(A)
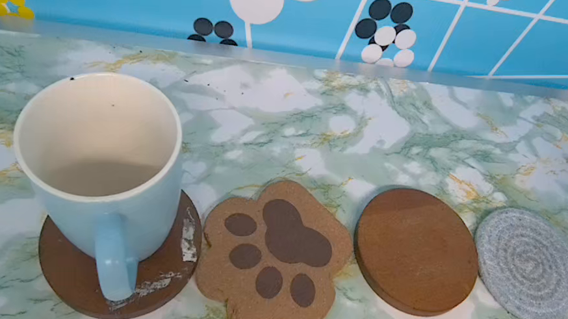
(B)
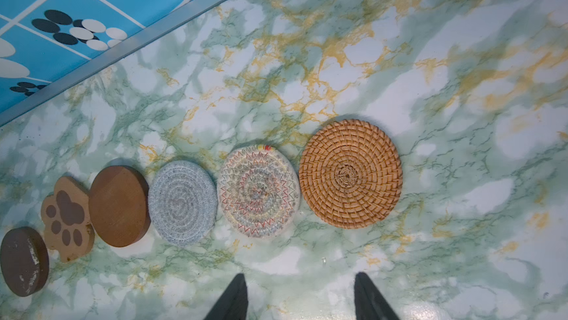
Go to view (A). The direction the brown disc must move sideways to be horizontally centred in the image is left.
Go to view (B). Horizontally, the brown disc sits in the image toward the left.
